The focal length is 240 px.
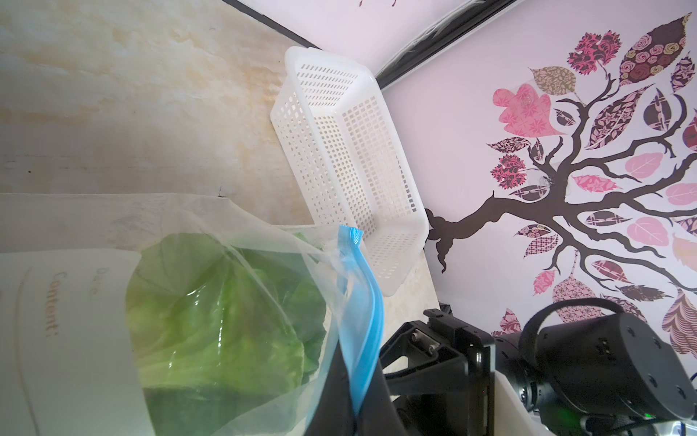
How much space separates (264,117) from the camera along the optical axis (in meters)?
0.38

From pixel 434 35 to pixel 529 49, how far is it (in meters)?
0.25

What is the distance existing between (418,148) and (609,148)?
441mm

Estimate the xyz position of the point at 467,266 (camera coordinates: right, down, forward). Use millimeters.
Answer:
(353, 168, 744)

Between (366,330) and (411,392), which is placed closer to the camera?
(366,330)

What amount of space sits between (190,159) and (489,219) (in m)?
0.72

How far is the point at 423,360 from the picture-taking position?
180 millimetres

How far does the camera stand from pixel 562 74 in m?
0.57

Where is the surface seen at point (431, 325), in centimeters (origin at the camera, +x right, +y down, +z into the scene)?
(6.9, 9.4, 20.9)

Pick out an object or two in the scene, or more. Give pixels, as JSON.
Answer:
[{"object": "blue zipper", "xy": [362, 302]}]

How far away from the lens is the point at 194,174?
0.28 metres

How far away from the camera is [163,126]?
0.27 meters

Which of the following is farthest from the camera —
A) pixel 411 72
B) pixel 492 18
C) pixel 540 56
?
pixel 411 72

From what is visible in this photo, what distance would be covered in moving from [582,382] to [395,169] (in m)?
0.42

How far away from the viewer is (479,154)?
2.271 feet

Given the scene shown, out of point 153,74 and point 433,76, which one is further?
point 433,76

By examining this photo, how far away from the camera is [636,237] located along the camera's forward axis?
0.54 metres

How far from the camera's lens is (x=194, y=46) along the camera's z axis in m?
0.32
